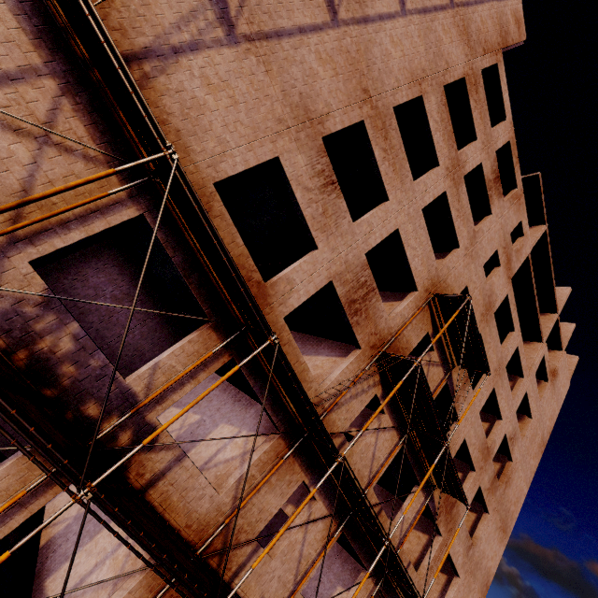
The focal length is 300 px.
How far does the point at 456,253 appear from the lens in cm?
1438

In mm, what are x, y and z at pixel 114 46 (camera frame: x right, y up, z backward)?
(-2816, 3857, -4562)

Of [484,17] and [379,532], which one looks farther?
[484,17]

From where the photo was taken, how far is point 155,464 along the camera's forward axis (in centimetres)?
685

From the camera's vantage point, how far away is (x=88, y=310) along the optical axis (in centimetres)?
1253

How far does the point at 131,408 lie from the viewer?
6.50 m

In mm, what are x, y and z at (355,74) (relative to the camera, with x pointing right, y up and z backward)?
(1876, 7457, -9922)

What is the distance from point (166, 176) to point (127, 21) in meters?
3.35

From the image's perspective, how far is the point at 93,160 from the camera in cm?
590

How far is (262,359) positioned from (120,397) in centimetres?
333

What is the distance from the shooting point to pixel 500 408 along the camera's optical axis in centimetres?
1844

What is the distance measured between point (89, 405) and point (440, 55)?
692 inches

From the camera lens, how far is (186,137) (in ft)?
22.6

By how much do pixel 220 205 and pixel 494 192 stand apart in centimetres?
1603

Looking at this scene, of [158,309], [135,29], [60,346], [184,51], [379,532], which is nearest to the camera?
[60,346]

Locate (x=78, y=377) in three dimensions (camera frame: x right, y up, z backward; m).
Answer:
(-4.38, -1.55, -5.92)

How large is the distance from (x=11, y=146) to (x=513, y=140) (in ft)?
74.1

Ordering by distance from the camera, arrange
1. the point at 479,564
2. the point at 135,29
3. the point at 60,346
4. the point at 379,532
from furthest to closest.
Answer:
the point at 479,564
the point at 379,532
the point at 135,29
the point at 60,346

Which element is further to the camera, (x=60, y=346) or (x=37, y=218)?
(x=60, y=346)

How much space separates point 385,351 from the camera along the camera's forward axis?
35.6 feet

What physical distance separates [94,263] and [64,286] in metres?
1.44

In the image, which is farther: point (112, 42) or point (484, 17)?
point (484, 17)

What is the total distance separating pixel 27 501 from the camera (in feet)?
18.3
